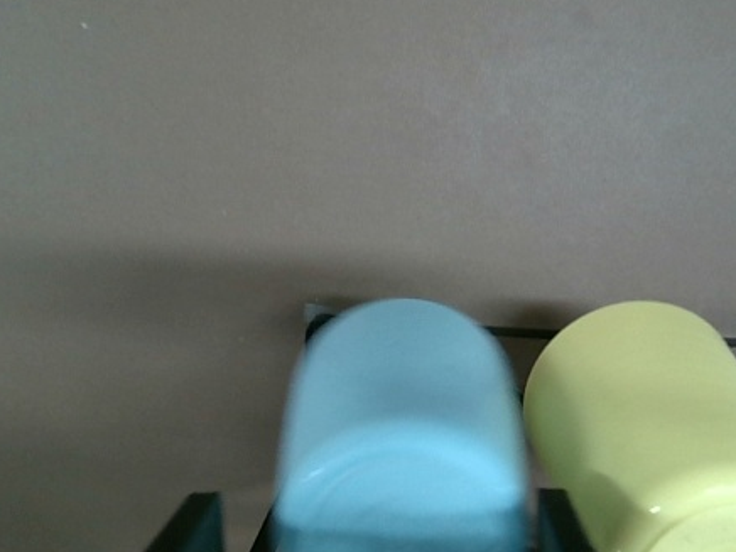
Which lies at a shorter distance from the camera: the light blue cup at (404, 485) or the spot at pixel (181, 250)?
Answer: It's the light blue cup at (404, 485).
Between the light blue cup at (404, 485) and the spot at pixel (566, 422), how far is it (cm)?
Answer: 7.8 cm
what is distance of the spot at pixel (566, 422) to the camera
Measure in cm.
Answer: I'd estimate 19.8 cm.
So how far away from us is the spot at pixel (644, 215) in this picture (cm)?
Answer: 29.4 cm, roughly.
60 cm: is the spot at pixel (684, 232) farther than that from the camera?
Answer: no
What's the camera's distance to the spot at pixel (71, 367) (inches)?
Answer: It's roughly 12.5 in from the lens.
